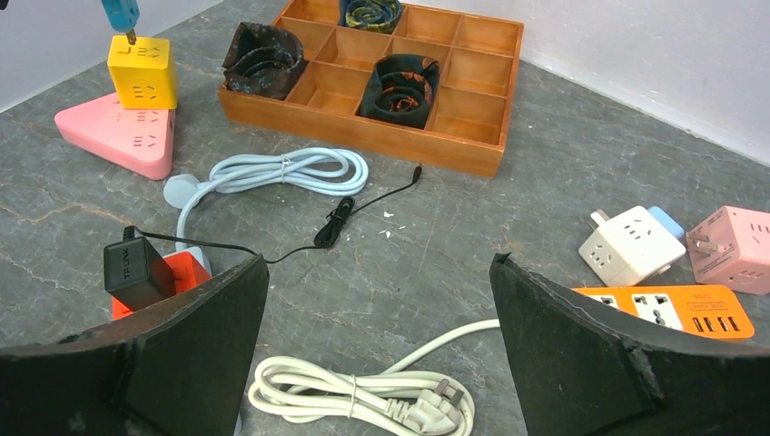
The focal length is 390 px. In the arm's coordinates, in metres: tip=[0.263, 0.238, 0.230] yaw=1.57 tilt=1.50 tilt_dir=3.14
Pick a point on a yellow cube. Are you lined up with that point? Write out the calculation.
Yellow cube: pixel (140, 63)
Spot straight below the gripper: (377, 382)
Offset right in the image ≈ -0.266 m
Offset up in the image ≈ 0.318 m
Image right, in the arm's axes = (cos(yaw), sin(yaw)) = (cos(1.57), sin(1.57)) = (0.001, 1.000)
Image up, in the arm's axes = (-sin(yaw), cos(yaw)) = (-1.000, 0.001)
Move = offset right · image right + offset up · image up = -0.266 · (0.001, 1.000) + 0.318 · (-1.000, 0.001) = (-0.318, -0.266) m
Goal = tip + move = (0.263, 0.238) + (-0.318, -0.266) = (-0.055, -0.028) m
Length of the move = √((-0.318)² + (-0.266)²) = 0.415 m
Lined up (within 0.02 m)? 0.415 ≥ 0.02, so no
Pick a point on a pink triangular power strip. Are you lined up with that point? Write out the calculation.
Pink triangular power strip: pixel (126, 135)
Spot straight below the gripper: (377, 382)
Offset right in the image ≈ -0.288 m
Offset up in the image ≈ 0.259 m
Image right, in the arm's axes = (cos(yaw), sin(yaw)) = (cos(1.57), sin(1.57)) = (0.001, 1.000)
Image up, in the arm's axes = (-sin(yaw), cos(yaw)) = (-1.000, 0.001)
Move = offset right · image right + offset up · image up = -0.288 · (0.001, 1.000) + 0.259 · (-1.000, 0.001) = (-0.259, -0.288) m
Goal = tip + move = (0.263, 0.238) + (-0.259, -0.288) = (0.004, -0.050) m
Length of the move = √((-0.259)² + (-0.288)²) = 0.387 m
Lined up (within 0.02 m)? 0.387 ≥ 0.02, so no
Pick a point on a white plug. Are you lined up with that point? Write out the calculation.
White plug: pixel (632, 249)
Spot straight below the gripper: (377, 382)
Offset right in the image ≈ 0.226 m
Offset up in the image ≈ 0.104 m
Image right, in the arm's axes = (cos(yaw), sin(yaw)) = (cos(1.57), sin(1.57)) = (0.001, 1.000)
Image up, in the arm's axes = (-sin(yaw), cos(yaw)) = (-1.000, 0.001)
Move = offset right · image right + offset up · image up = 0.226 · (0.001, 1.000) + 0.104 · (-1.000, 0.001) = (-0.104, 0.226) m
Goal = tip + move = (0.263, 0.238) + (-0.104, 0.226) = (0.159, 0.464) m
Length of the move = √((-0.104)² + 0.226²) = 0.249 m
Lined up (within 0.02 m)? 0.249 ≥ 0.02, so no
